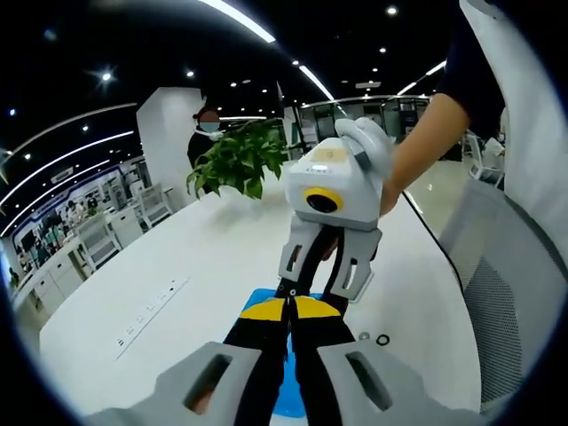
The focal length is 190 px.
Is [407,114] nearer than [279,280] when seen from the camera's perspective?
No

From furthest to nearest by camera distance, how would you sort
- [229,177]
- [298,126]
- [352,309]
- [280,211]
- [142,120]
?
[142,120], [298,126], [280,211], [229,177], [352,309]

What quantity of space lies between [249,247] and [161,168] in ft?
10.70

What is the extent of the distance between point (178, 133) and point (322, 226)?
3.43 m

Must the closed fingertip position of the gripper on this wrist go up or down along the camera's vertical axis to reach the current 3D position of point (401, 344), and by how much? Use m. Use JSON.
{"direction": "down", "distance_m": 0.114}

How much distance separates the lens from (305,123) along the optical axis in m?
5.57

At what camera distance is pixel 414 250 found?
32.6cm

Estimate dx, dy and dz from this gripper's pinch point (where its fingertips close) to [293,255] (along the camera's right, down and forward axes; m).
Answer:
(0.002, -0.021, 0.055)

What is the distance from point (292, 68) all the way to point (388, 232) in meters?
4.47

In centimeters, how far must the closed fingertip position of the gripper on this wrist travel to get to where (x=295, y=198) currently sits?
7.7

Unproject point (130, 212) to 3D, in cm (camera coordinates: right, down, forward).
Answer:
(-210.0, -2.2, 183.9)

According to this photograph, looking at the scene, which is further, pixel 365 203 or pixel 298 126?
pixel 298 126

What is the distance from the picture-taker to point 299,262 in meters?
0.17

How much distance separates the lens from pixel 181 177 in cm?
271.1

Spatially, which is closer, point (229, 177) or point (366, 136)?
point (366, 136)

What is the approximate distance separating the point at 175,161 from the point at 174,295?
9.826 feet

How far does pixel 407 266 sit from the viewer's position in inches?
11.54

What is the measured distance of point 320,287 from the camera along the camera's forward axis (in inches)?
12.32

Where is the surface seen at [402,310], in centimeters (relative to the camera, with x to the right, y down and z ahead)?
(17.4, 14.6, 21.7)

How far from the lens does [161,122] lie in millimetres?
2367

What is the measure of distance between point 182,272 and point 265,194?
22.83 inches

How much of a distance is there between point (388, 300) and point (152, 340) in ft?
1.40

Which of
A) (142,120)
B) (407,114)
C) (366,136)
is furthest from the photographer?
(407,114)

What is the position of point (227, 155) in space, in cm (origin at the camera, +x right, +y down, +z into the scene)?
(-21.2, -20.7, 61.8)

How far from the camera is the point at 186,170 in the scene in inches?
109.90

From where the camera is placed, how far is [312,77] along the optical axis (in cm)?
389.6

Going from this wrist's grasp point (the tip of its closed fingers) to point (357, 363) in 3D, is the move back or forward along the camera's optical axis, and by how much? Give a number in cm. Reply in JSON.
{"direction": "back", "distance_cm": 6.8}
